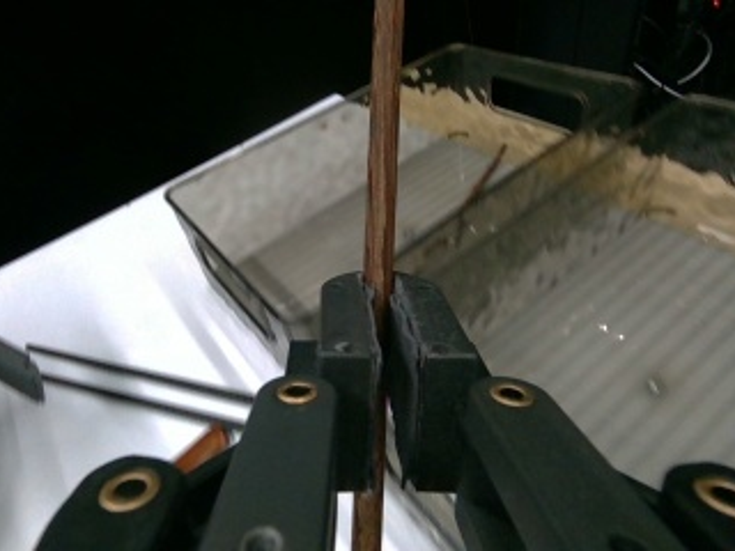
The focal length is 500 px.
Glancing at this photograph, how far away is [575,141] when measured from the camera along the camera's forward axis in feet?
0.930

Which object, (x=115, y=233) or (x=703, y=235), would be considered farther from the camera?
(x=115, y=233)

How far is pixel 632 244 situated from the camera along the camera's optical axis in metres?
0.318

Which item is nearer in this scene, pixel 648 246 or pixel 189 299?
pixel 648 246

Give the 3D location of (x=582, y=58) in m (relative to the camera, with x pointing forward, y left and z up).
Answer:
(1.158, -0.477, 0.487)

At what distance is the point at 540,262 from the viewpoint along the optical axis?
27.9cm

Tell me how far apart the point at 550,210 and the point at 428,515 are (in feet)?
0.503

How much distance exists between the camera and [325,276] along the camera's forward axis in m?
0.337

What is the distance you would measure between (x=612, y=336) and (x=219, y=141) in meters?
0.675

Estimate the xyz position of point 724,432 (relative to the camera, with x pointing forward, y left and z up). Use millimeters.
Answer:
(229, -154, -68)

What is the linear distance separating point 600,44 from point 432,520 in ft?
3.900

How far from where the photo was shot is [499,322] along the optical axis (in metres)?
0.285

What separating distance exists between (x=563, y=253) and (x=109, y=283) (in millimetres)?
320

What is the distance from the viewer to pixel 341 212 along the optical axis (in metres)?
0.387

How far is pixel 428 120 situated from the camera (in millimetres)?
424

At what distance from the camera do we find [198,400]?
281 millimetres

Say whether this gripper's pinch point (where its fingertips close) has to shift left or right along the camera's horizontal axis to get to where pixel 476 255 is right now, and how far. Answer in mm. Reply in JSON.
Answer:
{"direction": "right", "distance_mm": 49}

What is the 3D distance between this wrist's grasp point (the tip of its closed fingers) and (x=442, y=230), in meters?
0.138

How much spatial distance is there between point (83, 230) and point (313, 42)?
53.3cm

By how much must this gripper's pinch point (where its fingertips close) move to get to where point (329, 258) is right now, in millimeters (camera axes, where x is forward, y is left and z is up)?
(237, 27, 21)

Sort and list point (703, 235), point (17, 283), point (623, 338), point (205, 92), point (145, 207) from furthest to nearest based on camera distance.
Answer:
1. point (205, 92)
2. point (145, 207)
3. point (17, 283)
4. point (703, 235)
5. point (623, 338)

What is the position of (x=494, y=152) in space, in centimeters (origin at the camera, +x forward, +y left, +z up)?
(41.1, -10.1, 9.9)

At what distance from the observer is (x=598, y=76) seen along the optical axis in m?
0.328

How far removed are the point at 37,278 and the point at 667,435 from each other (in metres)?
0.438

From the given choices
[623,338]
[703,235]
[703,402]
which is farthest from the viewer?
[703,235]

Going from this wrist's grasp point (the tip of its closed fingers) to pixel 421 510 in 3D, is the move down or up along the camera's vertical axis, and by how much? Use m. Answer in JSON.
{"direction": "down", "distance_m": 0.084}

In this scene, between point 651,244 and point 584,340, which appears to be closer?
point 584,340
